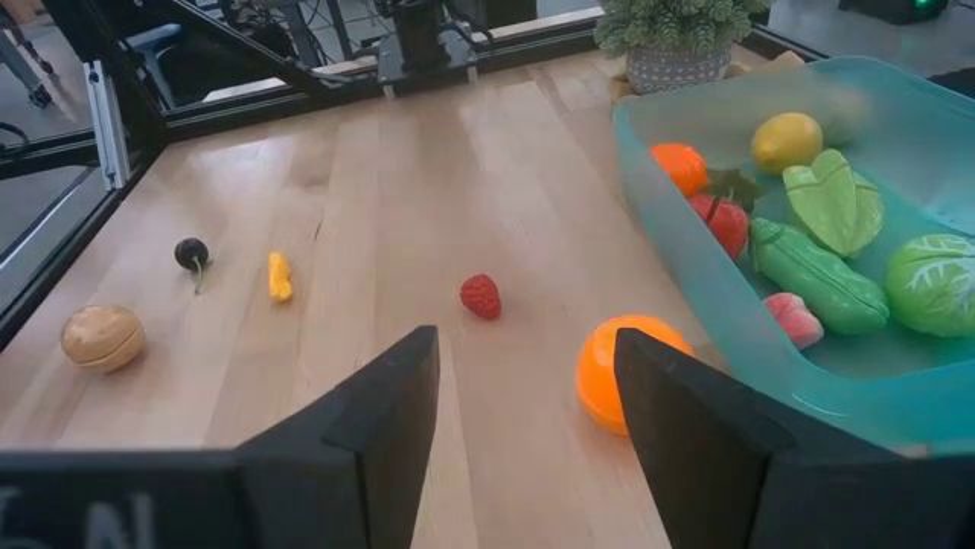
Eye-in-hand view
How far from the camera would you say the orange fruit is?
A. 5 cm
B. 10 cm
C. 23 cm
C. 23 cm
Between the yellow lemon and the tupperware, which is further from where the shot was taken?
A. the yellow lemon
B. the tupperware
A. the yellow lemon
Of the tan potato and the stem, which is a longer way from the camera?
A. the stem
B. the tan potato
A. the stem
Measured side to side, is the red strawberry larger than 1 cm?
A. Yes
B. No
A. Yes
